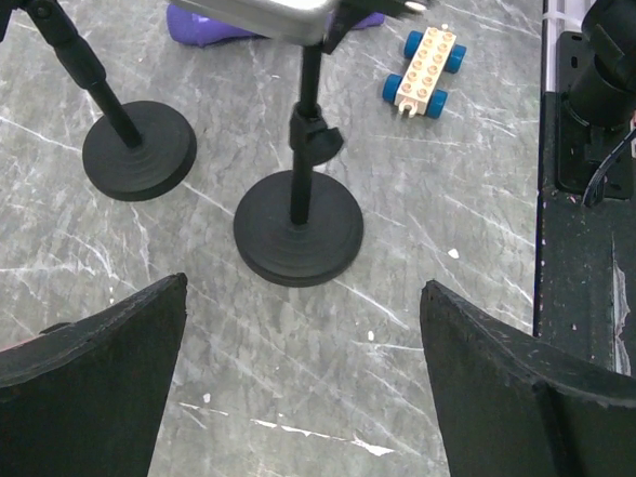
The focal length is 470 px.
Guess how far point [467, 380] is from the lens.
10.1 cm.

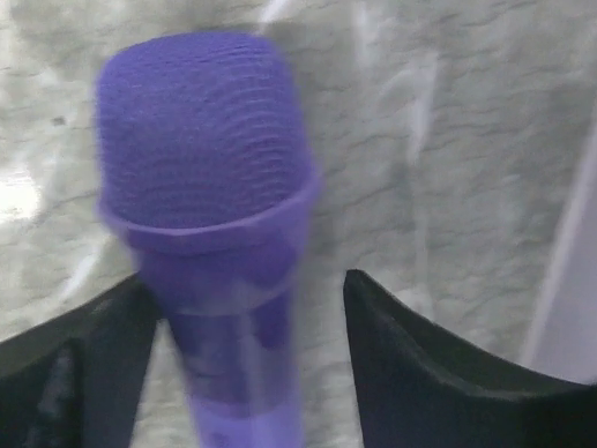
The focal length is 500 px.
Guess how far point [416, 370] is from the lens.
7.6 cm.

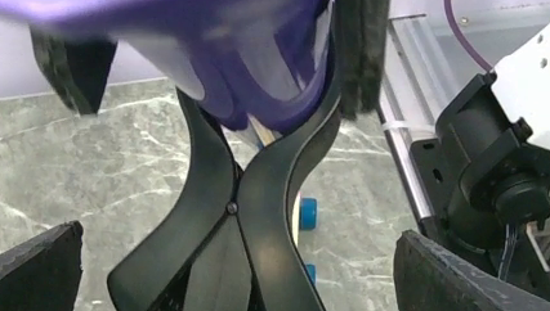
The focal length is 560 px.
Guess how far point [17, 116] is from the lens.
59.0 cm.

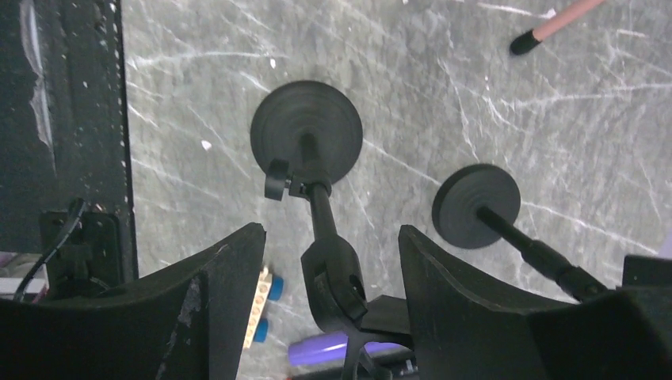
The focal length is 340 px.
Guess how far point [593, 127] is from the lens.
41.5 cm.

